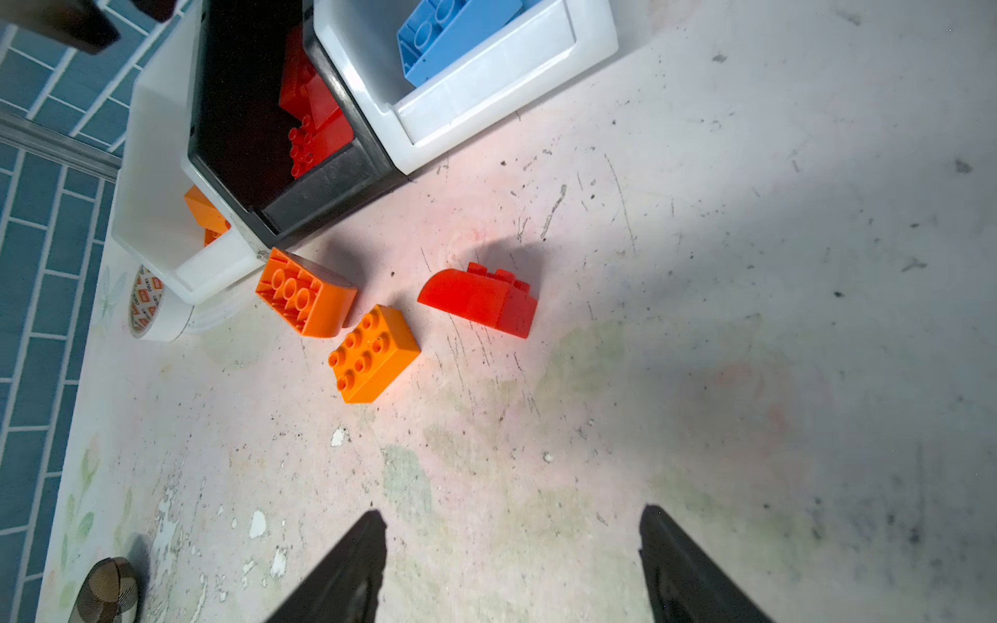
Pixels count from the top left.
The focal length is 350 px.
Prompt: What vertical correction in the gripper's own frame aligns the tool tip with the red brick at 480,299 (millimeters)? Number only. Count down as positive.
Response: -26

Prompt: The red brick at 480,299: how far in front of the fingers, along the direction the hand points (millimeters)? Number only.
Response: 81

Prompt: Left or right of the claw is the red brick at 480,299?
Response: left

